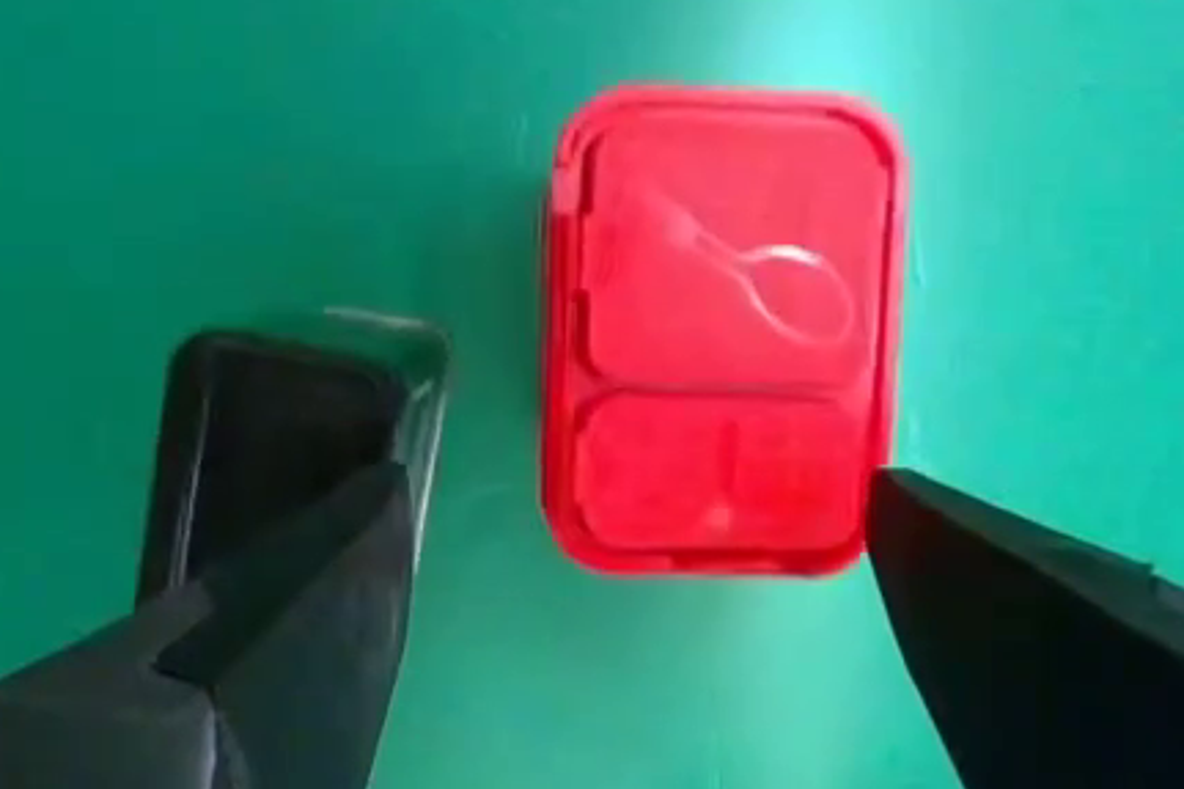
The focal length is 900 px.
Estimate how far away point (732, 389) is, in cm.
11.2
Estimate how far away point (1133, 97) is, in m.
0.199
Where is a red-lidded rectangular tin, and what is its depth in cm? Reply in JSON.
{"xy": [723, 328], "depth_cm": 11.2}
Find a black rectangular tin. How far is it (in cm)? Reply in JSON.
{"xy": [284, 438], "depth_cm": 11.3}
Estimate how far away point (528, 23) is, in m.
0.191
